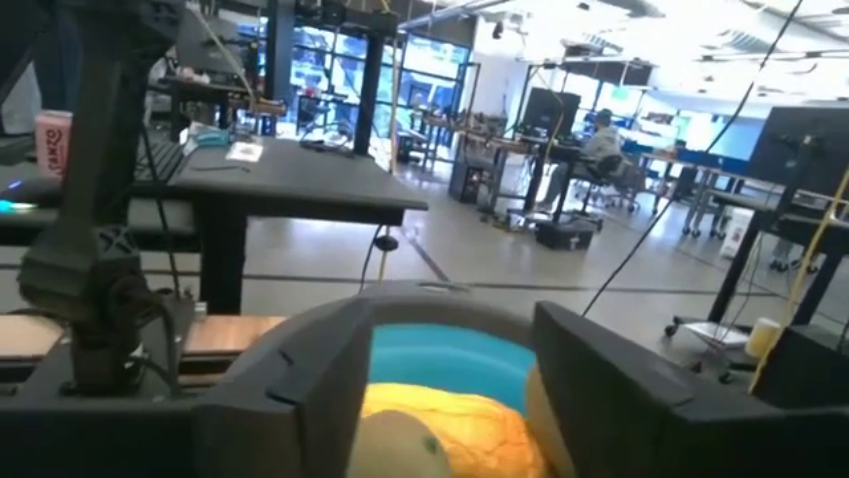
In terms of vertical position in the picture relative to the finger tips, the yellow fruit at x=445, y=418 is further down.
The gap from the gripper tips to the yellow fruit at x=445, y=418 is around 112 millimeters.
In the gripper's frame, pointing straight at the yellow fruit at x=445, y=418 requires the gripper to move down.
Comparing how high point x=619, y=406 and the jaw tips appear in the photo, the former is lower.
